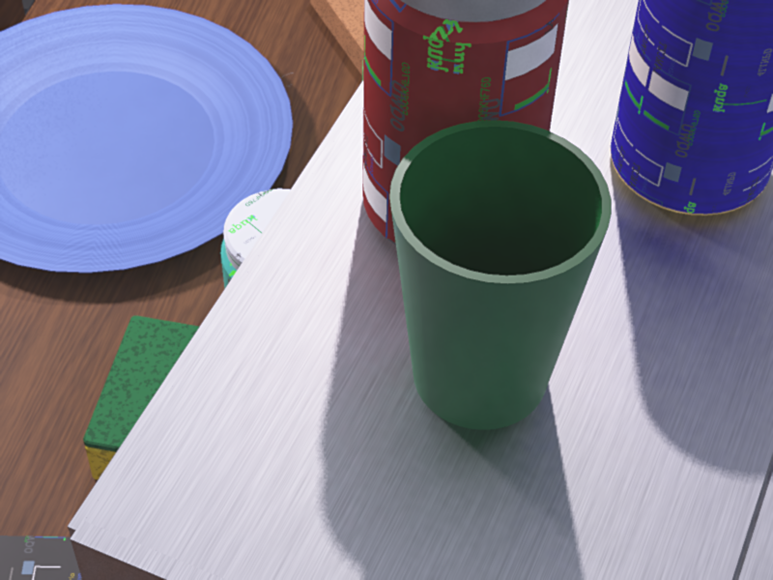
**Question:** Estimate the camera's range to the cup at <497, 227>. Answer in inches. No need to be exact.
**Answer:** The depth is 20 inches.

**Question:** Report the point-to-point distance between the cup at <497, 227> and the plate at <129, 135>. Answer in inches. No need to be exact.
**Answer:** Estimated: 22 inches.

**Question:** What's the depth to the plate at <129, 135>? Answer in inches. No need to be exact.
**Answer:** Estimated at 40 inches.

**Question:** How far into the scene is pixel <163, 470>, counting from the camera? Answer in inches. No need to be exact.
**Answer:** Roughly 20 inches.

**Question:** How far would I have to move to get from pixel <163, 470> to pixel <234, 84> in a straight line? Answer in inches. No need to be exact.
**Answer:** Estimated: 23 inches.

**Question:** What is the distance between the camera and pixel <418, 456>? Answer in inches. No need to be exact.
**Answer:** 20 inches from the camera.

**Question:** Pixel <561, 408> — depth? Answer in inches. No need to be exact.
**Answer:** 21 inches.

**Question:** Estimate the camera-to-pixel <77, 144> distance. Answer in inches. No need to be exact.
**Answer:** About 40 inches from the camera.

